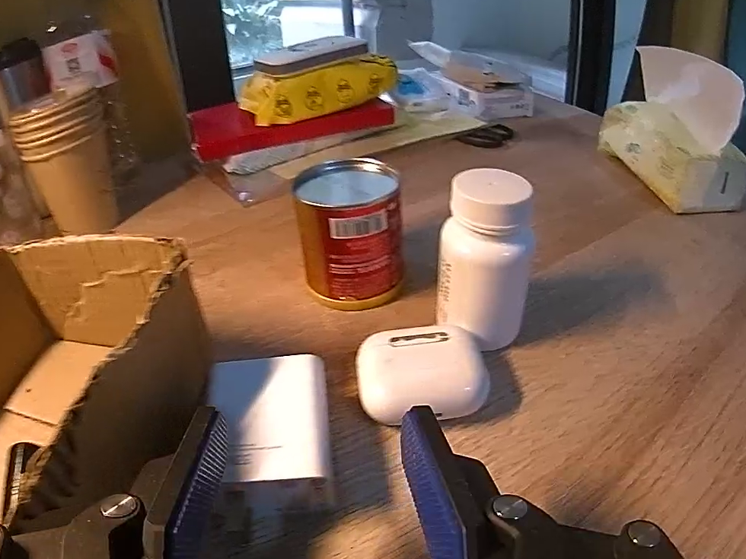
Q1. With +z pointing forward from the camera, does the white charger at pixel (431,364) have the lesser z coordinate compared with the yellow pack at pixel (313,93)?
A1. Yes.

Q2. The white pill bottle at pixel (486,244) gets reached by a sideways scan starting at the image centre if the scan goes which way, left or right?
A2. Right.

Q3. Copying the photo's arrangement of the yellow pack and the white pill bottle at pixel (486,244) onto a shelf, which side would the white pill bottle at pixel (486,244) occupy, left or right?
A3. Right.

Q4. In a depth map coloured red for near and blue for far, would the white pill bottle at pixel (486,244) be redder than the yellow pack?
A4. Yes.

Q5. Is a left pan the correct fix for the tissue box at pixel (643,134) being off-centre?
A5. No.

